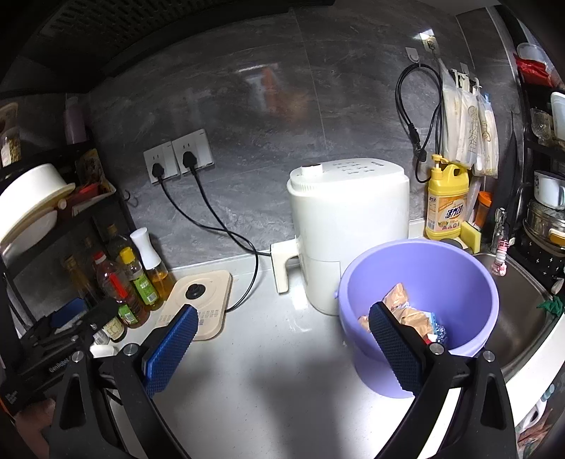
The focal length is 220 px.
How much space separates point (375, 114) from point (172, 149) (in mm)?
492

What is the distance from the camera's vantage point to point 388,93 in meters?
0.393

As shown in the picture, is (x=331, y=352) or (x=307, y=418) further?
(x=331, y=352)

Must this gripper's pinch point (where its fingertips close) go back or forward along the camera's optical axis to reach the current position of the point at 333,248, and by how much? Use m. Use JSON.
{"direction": "forward", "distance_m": 0.190}

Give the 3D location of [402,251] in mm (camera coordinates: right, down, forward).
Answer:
(171, 14, 278)

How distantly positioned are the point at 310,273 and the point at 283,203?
0.701 ft

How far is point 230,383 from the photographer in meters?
0.305

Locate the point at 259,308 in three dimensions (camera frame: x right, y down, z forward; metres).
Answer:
(-0.051, 0.146, 0.465)

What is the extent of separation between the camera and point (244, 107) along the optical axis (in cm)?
41.0

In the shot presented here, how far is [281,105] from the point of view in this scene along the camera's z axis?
0.413m

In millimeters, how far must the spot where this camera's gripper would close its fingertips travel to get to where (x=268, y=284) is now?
413

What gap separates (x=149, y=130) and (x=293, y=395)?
0.627 m

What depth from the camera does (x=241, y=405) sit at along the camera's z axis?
265 millimetres

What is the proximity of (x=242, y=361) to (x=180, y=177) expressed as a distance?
0.432 m

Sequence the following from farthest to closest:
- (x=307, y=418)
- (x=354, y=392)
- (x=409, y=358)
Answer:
(x=354, y=392) > (x=307, y=418) > (x=409, y=358)

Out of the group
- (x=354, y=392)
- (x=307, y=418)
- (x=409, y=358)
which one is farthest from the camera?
(x=354, y=392)

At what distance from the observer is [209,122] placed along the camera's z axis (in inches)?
16.46

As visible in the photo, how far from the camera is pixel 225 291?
0.495 m

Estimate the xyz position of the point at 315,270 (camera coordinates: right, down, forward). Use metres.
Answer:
(0.055, 0.047, 0.356)

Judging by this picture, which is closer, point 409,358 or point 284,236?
point 409,358

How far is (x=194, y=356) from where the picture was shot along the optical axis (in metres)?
0.364

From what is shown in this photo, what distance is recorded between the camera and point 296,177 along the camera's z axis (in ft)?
1.131

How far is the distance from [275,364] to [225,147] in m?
0.456

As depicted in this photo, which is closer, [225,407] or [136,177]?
[225,407]

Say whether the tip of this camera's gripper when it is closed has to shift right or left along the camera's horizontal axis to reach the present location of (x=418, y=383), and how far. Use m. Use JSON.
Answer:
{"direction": "right", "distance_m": 0.048}

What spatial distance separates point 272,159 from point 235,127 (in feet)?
0.370

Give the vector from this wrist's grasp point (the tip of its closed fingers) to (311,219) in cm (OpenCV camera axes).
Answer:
(4.1, -6.9, 18.4)
